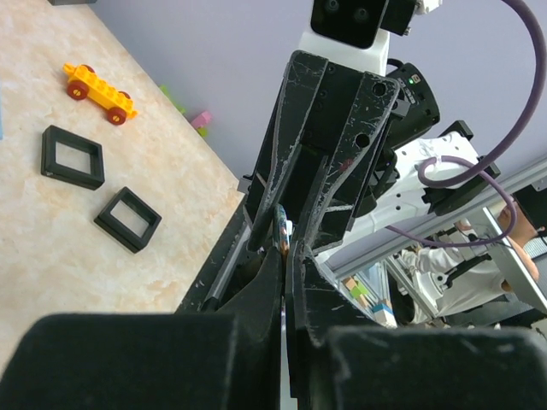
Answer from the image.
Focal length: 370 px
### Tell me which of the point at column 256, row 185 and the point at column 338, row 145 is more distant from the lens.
the point at column 256, row 185

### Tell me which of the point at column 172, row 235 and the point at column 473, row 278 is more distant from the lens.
the point at column 473, row 278

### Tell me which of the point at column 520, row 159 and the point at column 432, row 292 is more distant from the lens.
the point at column 432, row 292

